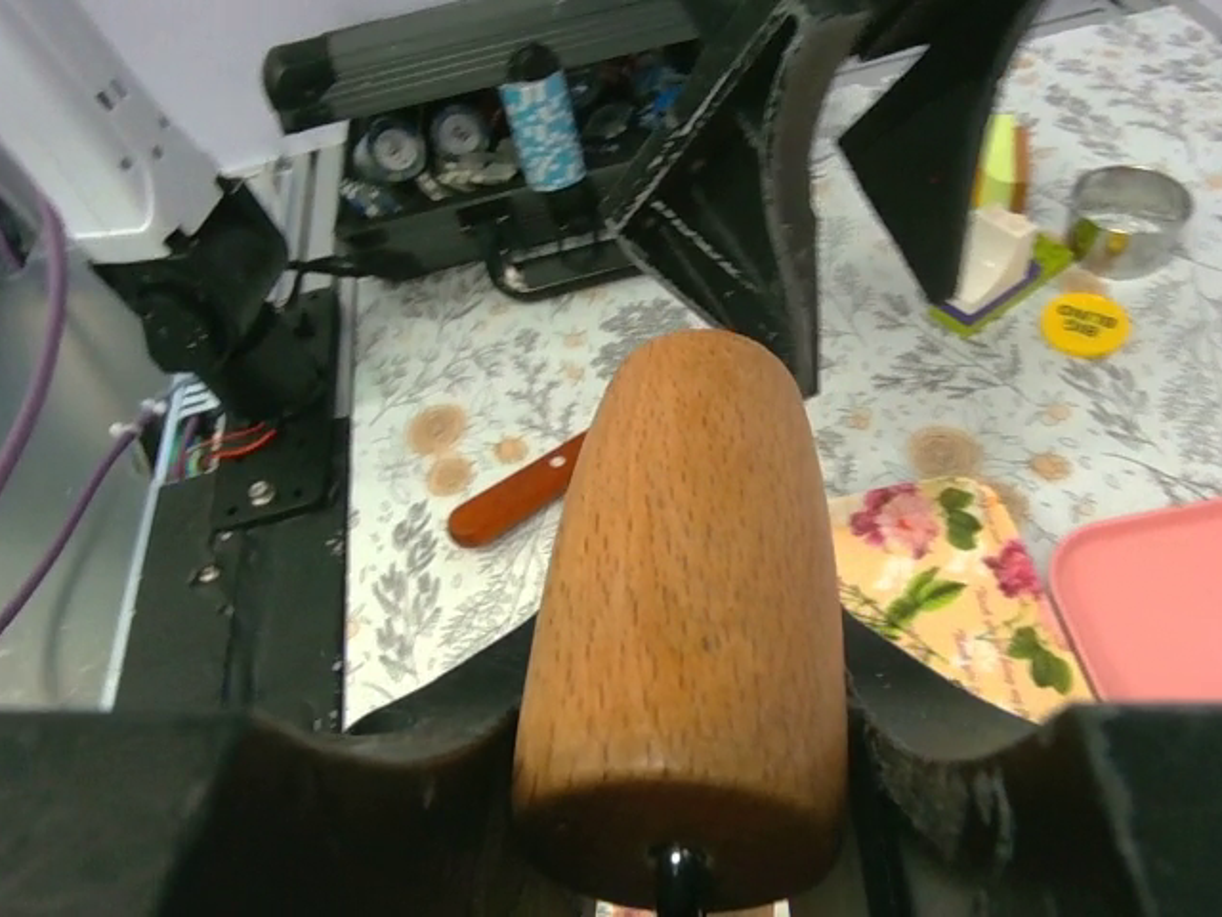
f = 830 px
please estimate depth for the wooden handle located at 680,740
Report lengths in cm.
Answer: 6.7 centimetres
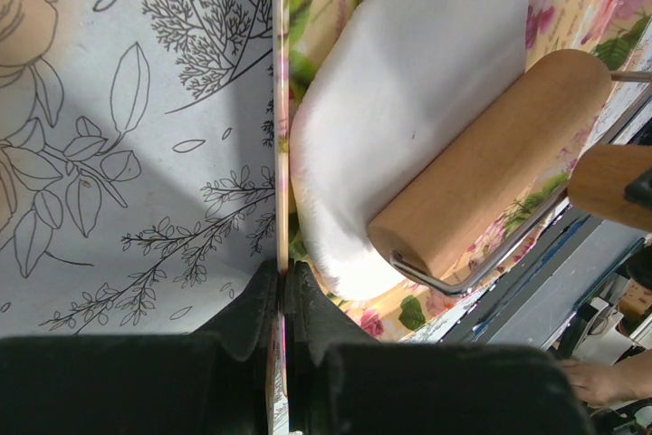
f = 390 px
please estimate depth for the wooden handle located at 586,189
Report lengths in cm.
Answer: 14.8 centimetres
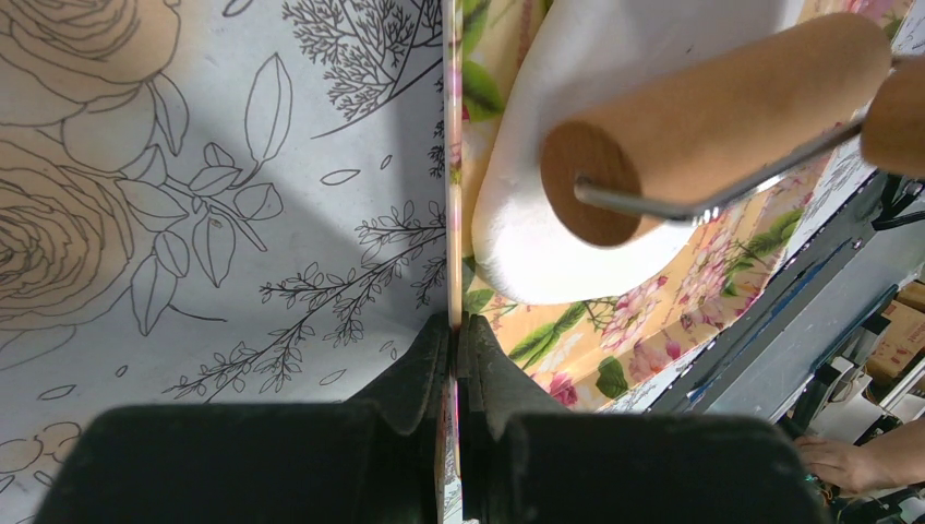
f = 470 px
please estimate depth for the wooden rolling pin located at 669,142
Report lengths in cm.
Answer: 9.3 centimetres
